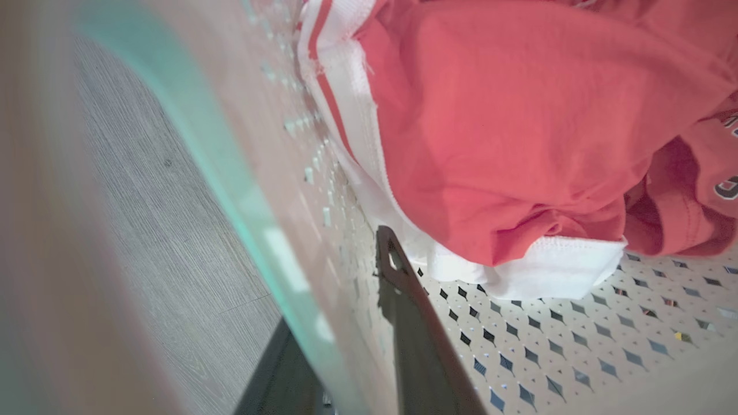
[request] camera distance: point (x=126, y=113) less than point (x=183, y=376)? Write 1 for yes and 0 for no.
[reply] 1
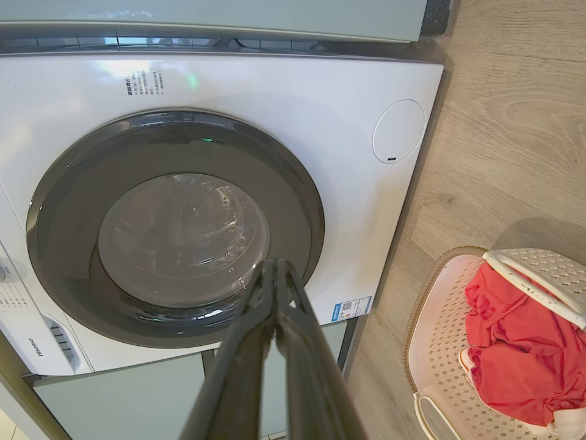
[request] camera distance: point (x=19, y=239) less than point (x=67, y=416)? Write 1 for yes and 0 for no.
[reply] 1
